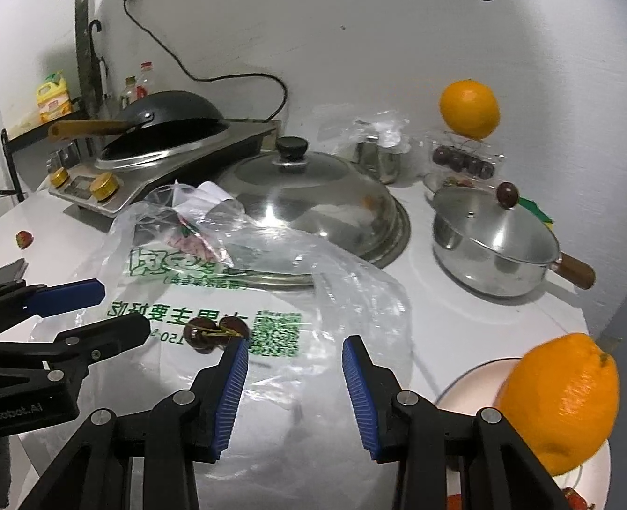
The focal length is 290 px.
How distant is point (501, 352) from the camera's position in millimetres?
217

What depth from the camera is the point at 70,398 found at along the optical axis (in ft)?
0.22

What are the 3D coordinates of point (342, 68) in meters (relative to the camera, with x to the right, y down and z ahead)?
(0.066, -0.384, 0.505)

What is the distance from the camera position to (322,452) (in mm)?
153

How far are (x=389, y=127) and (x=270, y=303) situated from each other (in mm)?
345

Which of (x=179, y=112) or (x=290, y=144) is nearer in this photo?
(x=290, y=144)

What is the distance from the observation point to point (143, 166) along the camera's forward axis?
36.1 cm

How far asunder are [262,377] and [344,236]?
0.579 ft

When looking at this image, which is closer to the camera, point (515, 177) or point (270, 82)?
point (515, 177)

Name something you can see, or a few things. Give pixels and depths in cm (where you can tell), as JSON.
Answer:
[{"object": "lone strawberry", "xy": [24, 238]}, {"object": "domed metal lid", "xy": [308, 195], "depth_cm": 32.3}, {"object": "black wok", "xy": [168, 120], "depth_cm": 46.8}, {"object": "small steel pot", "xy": [496, 251], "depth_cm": 23.5}, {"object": "white plate", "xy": [463, 383], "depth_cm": 16.1}]

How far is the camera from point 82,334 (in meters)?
0.10

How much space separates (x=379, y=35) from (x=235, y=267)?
51.6cm

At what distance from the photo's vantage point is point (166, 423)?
0.06 meters

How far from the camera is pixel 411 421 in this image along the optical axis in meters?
0.07

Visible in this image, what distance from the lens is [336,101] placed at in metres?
0.55

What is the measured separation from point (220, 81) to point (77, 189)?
0.47 metres

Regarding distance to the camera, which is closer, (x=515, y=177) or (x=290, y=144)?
(x=290, y=144)

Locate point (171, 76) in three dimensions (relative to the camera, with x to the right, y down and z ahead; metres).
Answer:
(-0.415, -0.545, 0.669)
